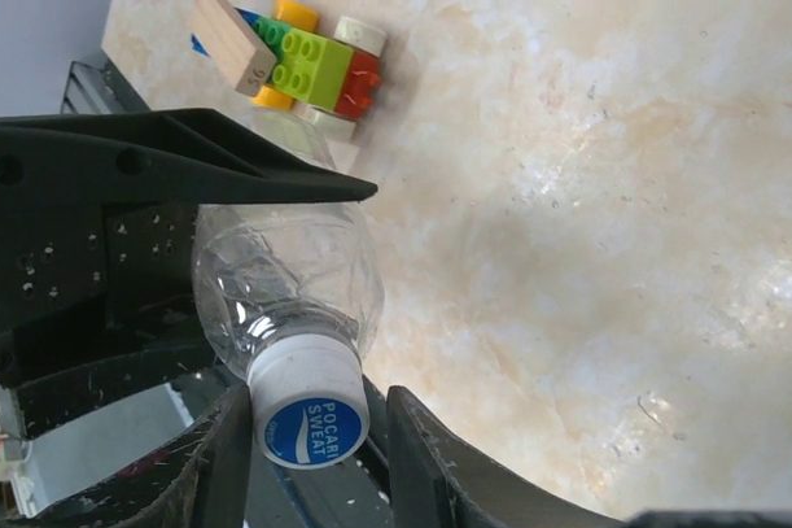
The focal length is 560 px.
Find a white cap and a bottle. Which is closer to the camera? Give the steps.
White cap: pixel (310, 411), depth ≈ 13.6 cm
Bottle: pixel (288, 282), depth ≈ 16.5 cm
Depths: 13.6 < 16.5
Closer to the camera: white cap
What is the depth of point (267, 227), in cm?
17.6
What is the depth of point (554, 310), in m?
0.239
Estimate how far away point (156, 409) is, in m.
0.493
